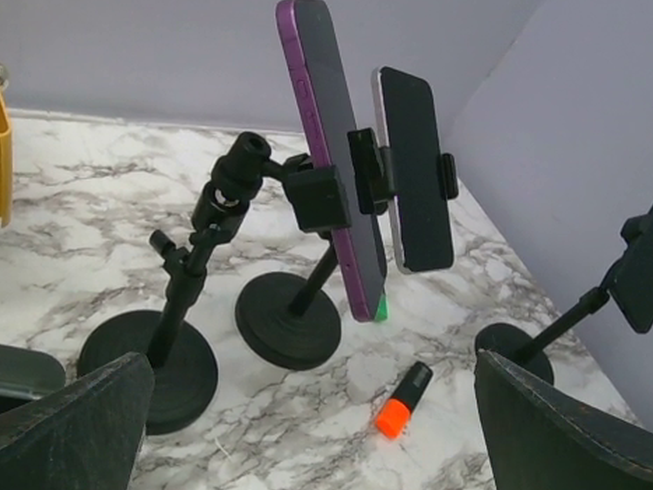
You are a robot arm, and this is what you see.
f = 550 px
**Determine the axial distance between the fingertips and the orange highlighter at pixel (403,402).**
about 7.4 in

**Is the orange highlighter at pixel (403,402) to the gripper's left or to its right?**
right

